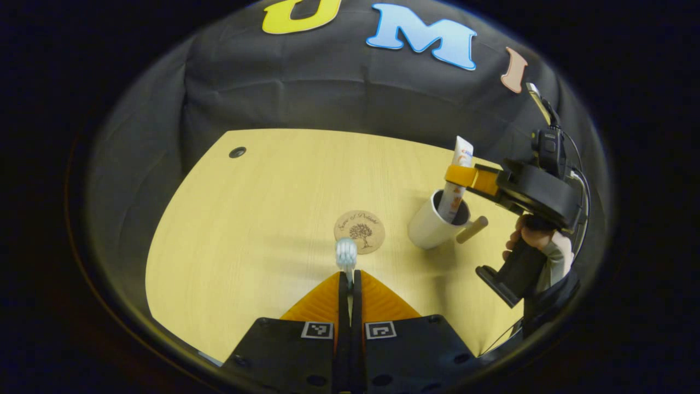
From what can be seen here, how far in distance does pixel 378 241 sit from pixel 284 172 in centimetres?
33.7

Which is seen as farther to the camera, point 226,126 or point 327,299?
point 226,126

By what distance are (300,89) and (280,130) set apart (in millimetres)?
232

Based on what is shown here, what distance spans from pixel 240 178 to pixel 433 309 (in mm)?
632

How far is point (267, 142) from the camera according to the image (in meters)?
0.570

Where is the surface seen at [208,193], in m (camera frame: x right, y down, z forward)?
(-0.425, -0.019, 0.394)

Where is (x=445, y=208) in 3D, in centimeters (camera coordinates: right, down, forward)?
(17.9, 2.0, 29.0)

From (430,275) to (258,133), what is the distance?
81.4 centimetres

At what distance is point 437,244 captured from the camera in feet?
1.109

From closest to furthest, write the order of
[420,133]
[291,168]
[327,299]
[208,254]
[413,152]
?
[327,299] < [208,254] < [291,168] < [413,152] < [420,133]

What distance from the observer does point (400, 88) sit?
556 mm

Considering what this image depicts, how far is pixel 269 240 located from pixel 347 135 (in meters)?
0.516

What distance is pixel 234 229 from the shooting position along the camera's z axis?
342 mm

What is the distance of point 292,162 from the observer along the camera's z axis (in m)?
0.504

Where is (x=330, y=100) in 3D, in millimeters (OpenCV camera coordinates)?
(-86, -478, 633)

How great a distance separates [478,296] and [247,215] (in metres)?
0.622

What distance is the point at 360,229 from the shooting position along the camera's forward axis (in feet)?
1.251

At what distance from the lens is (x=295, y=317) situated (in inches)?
2.85

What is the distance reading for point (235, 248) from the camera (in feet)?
1.027

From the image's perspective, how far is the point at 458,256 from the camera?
0.348 m

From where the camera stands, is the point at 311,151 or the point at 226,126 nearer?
the point at 311,151

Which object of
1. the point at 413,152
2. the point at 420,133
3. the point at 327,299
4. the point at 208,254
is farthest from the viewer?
the point at 420,133

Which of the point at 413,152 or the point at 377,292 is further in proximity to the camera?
the point at 413,152
